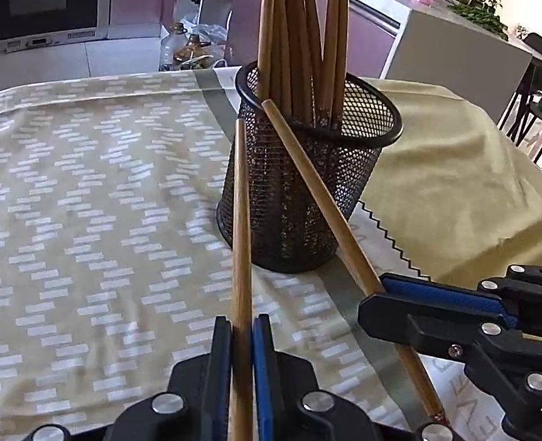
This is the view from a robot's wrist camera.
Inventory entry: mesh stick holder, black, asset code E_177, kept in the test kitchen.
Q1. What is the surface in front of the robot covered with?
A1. It is covered with a beige patterned cloth that has small pale marks all over it.

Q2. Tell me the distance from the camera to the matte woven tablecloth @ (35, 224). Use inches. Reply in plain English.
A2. The depth is 8.1 inches.

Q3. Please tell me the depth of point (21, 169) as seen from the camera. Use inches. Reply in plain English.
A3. Around 9.1 inches.

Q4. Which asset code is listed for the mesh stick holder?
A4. The asset code listed for it is E_177.

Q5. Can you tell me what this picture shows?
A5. Black gripper fingers are near thin wooden sticks in front of a black mesh cup holding more sticks, on a table covered with a patterned cloth.

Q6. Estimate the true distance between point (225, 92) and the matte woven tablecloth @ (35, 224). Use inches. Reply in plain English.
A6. Looks like 8.7 inches.

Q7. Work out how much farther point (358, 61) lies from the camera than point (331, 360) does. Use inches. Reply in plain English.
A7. Looks like 23.8 inches.

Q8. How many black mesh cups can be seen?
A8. Just one.

